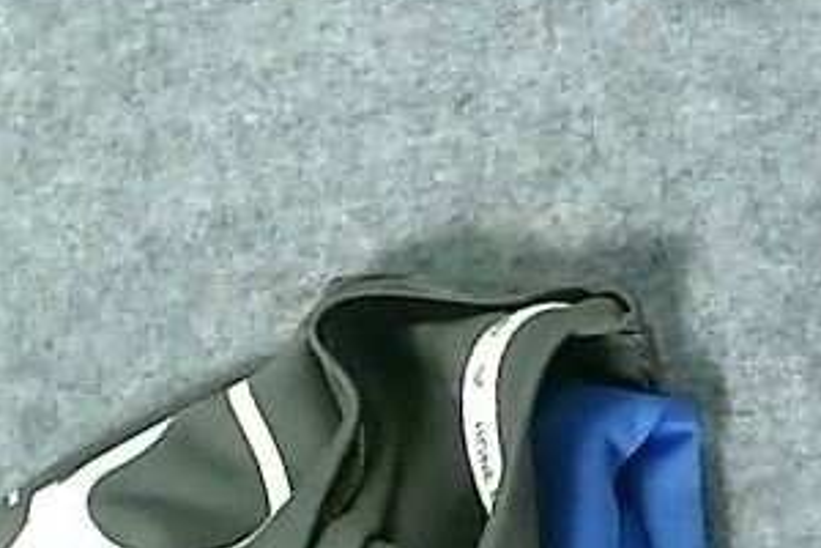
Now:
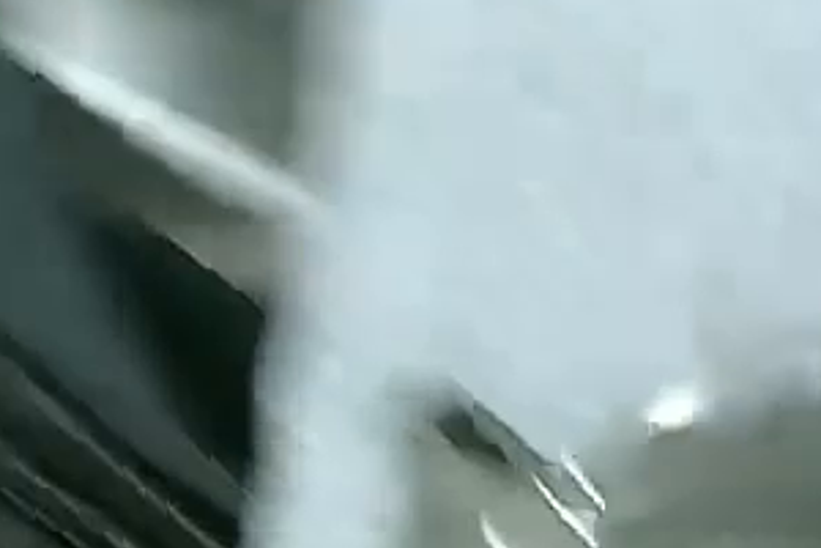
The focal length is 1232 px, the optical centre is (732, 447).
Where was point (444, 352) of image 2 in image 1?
out of view
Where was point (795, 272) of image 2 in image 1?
[98, 345]
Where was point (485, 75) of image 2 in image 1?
out of view
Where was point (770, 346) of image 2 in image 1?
[91, 429]
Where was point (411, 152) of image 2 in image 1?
out of view
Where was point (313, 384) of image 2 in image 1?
out of view
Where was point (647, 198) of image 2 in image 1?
out of view
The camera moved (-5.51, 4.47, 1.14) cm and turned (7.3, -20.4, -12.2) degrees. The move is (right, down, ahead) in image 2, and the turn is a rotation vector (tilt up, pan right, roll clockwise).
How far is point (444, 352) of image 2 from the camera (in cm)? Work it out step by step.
Match in image 1: out of view, so can't triangulate
Estimated depth ≈ 41.2 cm
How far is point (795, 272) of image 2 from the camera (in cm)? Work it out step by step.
Match in image 1: (98, 345)
Lens distortion: small
With the camera's turn undone = (98, 345) rotated by (-7.3, 20.4, 12.2) degrees = (600, 431)
Parallax in x = 600 - 795 = -195 px
Pixels from centre = 600 - 732 = -132 px
Depth = (focal length × move right - pixels from centre × move ahead) / parallax = (1232 × (-5.51) - (-132) × 1.14) / (-195) = (-6788.32 - (-150.48)) / (-195) = -6637.84 / (-195) = 34.0 cm
